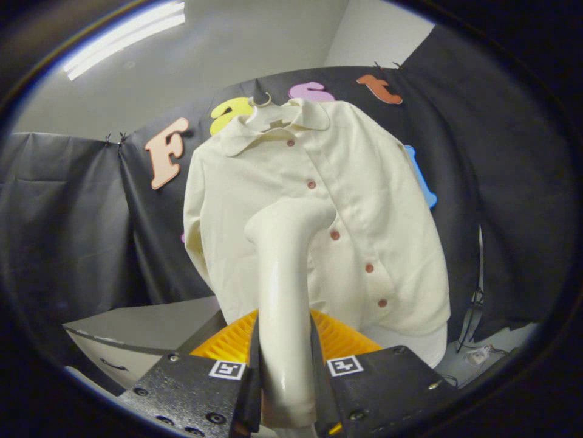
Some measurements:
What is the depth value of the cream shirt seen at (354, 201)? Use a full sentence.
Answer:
Relative to the camera, the cream shirt seen at (354, 201) sits at a depth of 31.5 cm.
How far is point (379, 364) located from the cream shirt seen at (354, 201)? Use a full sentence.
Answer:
Going straight from point (379, 364) to the cream shirt seen at (354, 201) covers 28.7 cm.
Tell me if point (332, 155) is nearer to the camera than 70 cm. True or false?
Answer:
true
